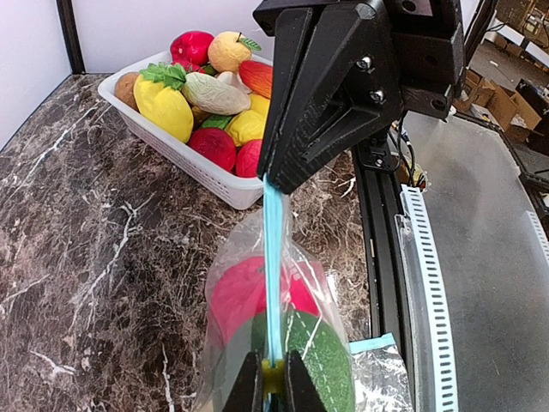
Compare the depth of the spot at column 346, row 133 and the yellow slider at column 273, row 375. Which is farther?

The spot at column 346, row 133.

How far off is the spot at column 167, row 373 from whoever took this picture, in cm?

Roughly 27.0 centimetres.

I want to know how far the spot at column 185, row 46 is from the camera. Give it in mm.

Roughly 443 millimetres.

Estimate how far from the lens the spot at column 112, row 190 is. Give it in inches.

Roughly 16.0 inches.

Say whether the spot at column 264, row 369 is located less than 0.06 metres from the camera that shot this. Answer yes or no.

No.

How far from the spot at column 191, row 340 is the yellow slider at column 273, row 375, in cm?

Roughly 24.4 centimetres.

